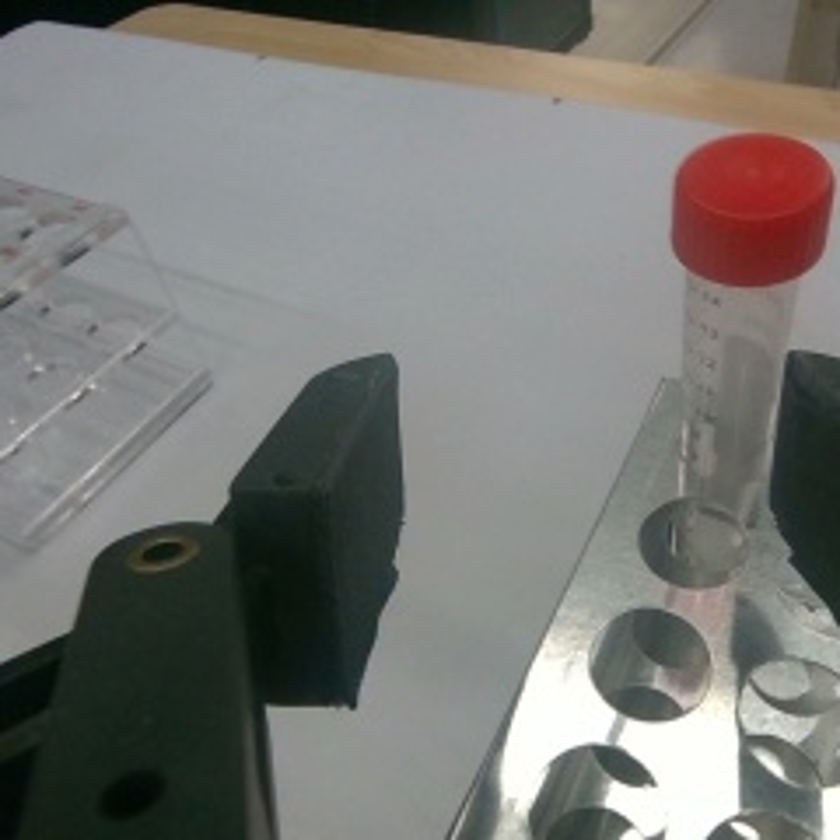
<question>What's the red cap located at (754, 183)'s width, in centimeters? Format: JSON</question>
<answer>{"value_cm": 2.0}</answer>
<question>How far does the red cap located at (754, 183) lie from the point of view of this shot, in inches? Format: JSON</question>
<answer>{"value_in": 3.9}</answer>
